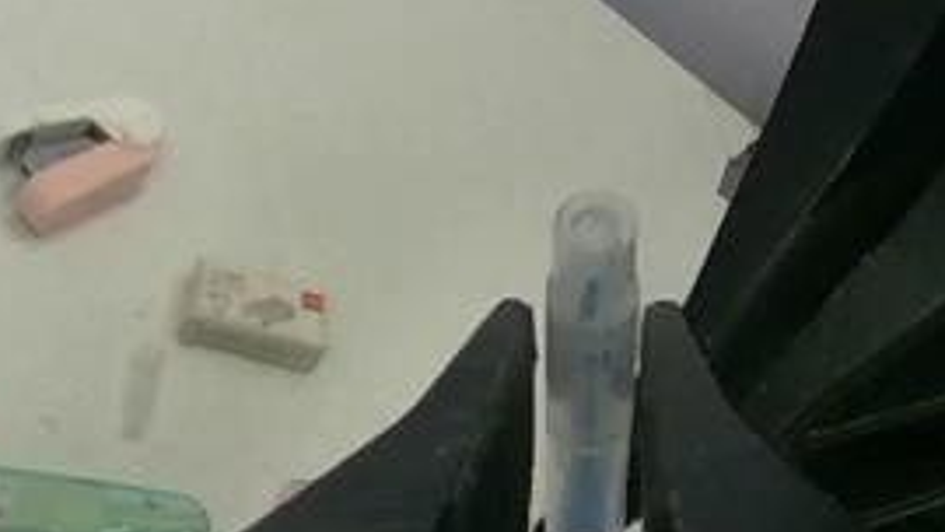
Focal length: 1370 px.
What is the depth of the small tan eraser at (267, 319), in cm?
51.7
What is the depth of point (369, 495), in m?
0.09
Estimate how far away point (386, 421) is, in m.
0.55
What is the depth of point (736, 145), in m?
0.83
